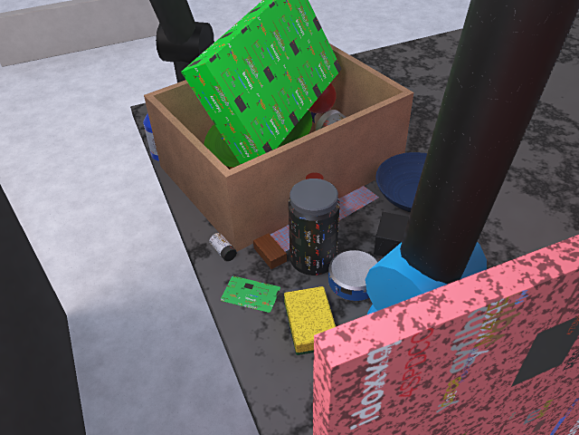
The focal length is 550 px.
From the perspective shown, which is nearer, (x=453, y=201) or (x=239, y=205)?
(x=453, y=201)

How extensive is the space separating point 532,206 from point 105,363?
3.912 ft

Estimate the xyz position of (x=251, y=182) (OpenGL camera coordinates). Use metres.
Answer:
(-0.061, 0.056, -0.891)

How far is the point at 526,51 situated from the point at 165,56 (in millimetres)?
910

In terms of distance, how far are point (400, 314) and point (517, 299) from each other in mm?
68

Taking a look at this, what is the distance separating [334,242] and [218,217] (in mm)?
216

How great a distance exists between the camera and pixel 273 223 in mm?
984

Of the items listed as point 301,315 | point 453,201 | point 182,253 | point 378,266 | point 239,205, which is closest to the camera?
point 453,201

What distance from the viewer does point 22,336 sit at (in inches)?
42.78

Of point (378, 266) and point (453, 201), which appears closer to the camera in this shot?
point (453, 201)

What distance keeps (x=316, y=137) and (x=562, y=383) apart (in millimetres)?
580

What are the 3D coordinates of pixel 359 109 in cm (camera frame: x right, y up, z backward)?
(14.6, 22.5, -114.8)

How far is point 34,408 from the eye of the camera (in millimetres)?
1018

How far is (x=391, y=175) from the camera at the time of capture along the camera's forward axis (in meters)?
1.080

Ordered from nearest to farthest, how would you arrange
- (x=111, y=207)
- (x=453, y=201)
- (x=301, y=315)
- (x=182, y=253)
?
1. (x=453, y=201)
2. (x=301, y=315)
3. (x=182, y=253)
4. (x=111, y=207)

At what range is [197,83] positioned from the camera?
2.869 feet

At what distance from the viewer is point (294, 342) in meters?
0.810

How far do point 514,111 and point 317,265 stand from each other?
0.475m

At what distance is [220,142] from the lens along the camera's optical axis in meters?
1.077

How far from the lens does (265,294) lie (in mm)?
897

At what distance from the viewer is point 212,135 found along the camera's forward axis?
1089 millimetres

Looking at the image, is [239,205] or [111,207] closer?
[239,205]

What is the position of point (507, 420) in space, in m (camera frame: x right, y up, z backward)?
(0.174, -0.162, -0.440)
